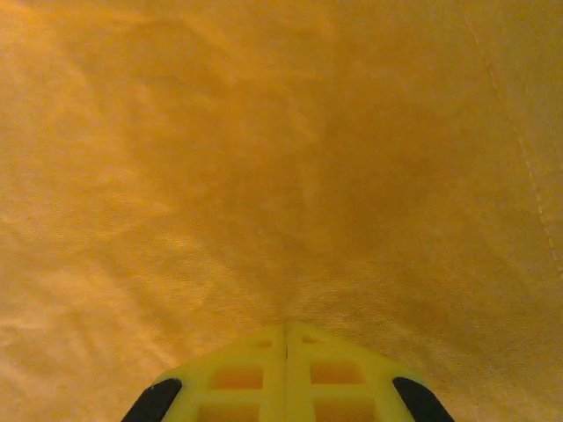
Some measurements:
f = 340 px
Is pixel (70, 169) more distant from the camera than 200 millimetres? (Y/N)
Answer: N
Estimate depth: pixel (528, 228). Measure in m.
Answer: The depth is 0.08 metres.
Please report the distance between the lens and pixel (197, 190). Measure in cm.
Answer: It's roughly 10 centimetres from the lens.
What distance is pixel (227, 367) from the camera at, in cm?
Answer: Around 7 centimetres.
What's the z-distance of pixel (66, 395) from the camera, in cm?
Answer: Pixel (66, 395) sits about 12 centimetres away.
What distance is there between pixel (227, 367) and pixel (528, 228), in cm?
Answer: roughly 8 centimetres
